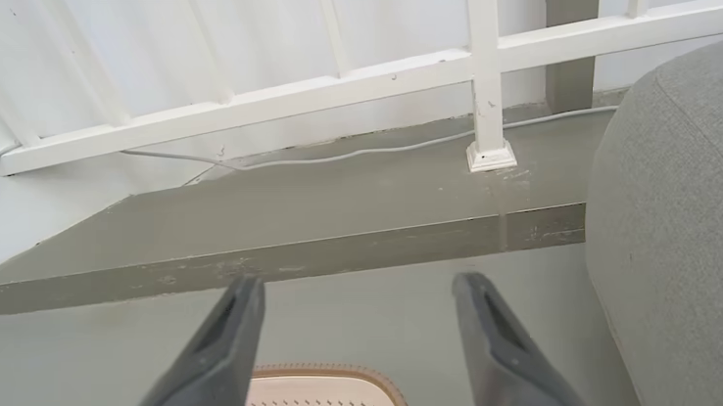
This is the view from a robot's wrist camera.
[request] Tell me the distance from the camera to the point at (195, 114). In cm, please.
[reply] 77.4
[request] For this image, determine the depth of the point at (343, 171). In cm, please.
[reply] 89.0
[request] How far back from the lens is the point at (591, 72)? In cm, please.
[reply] 88.2
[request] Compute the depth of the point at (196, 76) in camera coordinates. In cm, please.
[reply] 99.3
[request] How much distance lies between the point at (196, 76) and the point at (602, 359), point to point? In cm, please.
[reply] 87.7
